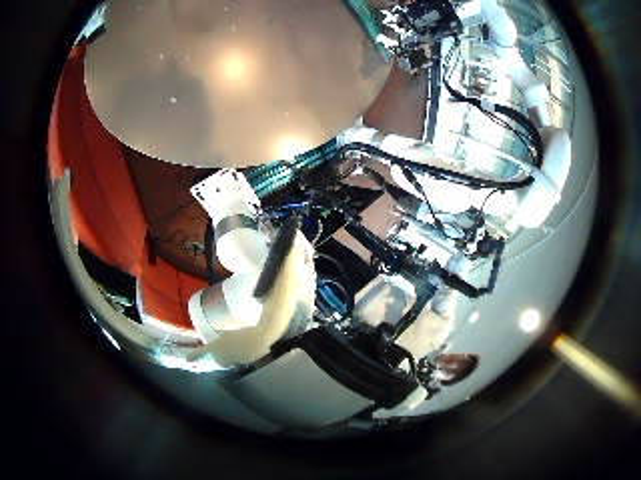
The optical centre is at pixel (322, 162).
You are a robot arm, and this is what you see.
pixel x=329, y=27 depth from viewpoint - 28 cm.
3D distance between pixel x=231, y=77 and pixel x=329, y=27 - 25 cm.
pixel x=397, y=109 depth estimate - 192 cm.
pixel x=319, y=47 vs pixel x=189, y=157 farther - Pixel x=319, y=47.
